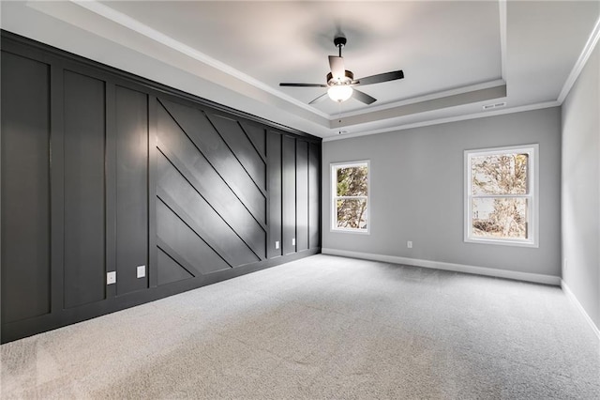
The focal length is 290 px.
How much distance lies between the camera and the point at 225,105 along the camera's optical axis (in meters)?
4.35

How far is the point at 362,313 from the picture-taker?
3154 mm

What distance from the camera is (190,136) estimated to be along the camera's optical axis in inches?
157

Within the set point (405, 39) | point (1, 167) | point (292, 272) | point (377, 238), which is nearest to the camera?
point (1, 167)

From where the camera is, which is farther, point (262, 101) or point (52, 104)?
point (262, 101)

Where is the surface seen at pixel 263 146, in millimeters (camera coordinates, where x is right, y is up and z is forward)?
(-643, 943, 5172)

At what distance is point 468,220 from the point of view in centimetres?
485

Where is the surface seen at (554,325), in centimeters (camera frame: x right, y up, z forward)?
(248, -122, 284)

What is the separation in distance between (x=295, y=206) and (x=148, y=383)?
13.9 feet

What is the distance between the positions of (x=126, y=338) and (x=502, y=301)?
4066 mm

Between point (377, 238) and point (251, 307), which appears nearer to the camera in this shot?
point (251, 307)

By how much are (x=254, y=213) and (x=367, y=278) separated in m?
2.12

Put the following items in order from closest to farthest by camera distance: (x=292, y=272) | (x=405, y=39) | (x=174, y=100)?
(x=405, y=39) < (x=174, y=100) < (x=292, y=272)

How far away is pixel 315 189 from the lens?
649 centimetres

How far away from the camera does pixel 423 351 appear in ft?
7.70

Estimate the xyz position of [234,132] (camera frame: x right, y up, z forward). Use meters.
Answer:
(-1.04, 1.07, 4.62)

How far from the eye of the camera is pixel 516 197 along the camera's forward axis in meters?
4.51

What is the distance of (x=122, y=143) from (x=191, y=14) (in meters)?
1.58

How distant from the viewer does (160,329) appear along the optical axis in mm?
2758

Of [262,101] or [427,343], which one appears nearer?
[427,343]

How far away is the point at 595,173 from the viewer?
2598mm

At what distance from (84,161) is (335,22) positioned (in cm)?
283

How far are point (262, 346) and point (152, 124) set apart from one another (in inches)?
111
